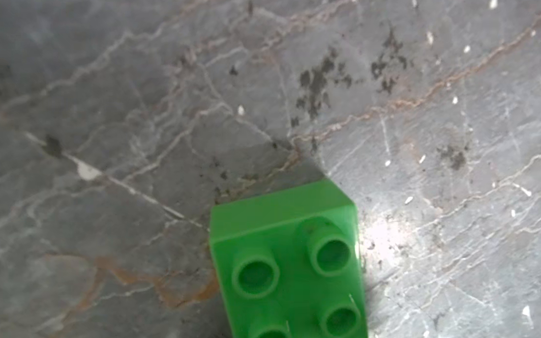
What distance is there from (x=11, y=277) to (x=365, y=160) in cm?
8.8

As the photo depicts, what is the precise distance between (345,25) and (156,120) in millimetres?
49

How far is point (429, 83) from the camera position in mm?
85

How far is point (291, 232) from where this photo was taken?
68 millimetres

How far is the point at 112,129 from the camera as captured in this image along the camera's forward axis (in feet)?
0.254

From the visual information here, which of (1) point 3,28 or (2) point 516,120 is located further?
(2) point 516,120

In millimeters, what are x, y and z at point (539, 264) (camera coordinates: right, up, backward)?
(97, -32, -107)

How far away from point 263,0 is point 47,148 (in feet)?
0.180

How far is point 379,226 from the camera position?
0.093m

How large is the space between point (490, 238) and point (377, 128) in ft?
0.184

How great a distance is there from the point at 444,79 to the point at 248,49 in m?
0.052

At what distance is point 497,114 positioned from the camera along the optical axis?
9.1 cm

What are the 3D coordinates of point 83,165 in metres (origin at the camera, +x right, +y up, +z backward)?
(-0.040, 0.000, -0.078)

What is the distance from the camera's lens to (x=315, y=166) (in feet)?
0.282

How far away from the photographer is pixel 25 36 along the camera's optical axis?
71mm

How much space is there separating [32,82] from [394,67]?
80 millimetres

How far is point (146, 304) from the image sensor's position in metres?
0.088

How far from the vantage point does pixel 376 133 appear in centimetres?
8.6

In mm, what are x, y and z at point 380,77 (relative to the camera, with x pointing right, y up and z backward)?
(29, 22, -83)

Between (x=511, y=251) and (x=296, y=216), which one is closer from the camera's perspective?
(x=296, y=216)
